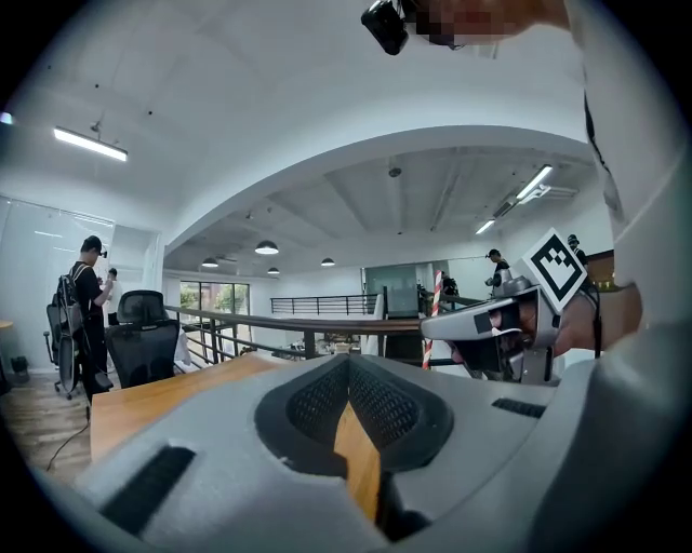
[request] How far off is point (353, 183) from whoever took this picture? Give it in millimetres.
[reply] Looks like 3420 millimetres.
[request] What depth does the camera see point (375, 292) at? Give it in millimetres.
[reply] Maybe 7061 millimetres.
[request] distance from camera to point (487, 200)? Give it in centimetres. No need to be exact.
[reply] Roughly 351 centimetres from the viewpoint.
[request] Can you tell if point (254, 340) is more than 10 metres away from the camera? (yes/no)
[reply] No
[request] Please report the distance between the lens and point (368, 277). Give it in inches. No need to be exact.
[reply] 281 inches.
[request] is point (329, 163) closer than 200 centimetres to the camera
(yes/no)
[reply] Yes
